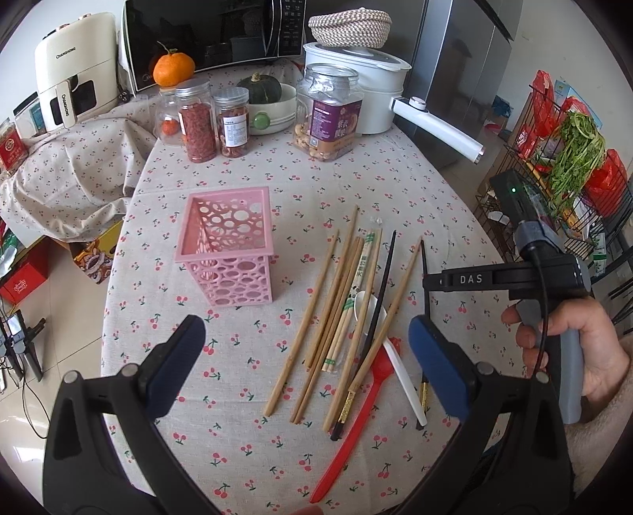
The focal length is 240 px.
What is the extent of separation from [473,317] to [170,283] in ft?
1.257

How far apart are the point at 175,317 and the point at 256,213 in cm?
14.7

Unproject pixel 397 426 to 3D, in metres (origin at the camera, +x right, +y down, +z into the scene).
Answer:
(0.090, 0.174, 0.179)

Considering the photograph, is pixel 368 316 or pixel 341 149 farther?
pixel 341 149

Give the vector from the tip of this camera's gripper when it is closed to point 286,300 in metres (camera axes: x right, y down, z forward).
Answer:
(-0.021, 0.021, 0.130)

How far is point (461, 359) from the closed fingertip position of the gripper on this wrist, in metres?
0.084

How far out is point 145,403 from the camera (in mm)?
54

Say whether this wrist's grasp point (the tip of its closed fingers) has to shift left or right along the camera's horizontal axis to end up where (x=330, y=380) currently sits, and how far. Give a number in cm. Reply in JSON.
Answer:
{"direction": "right", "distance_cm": 2.5}

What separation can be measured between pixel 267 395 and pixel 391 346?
13.0cm

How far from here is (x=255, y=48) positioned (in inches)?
17.82

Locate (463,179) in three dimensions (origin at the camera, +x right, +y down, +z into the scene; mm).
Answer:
(782, -342, 989)

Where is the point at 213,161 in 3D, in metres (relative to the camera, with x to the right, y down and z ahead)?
(-0.164, -0.156, 0.393)

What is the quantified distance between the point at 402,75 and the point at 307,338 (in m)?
0.504

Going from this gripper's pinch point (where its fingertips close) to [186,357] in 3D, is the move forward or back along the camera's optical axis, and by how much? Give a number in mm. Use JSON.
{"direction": "back", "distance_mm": 46}

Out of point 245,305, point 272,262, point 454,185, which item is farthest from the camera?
point 454,185

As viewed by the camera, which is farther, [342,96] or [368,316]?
[342,96]

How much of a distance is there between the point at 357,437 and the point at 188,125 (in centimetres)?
47.1

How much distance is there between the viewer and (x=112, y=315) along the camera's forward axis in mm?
220

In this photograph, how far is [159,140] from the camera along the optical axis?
438 millimetres

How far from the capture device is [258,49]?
1.508ft

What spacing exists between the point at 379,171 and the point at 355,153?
0.065 metres

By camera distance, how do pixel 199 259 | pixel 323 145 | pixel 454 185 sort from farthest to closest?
pixel 454 185
pixel 323 145
pixel 199 259

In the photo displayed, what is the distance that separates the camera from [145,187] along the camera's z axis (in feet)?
1.127

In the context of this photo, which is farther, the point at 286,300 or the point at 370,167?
the point at 370,167

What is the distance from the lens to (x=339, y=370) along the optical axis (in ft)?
0.713

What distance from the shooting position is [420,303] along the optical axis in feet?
0.875

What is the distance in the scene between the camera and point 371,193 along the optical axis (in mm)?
378
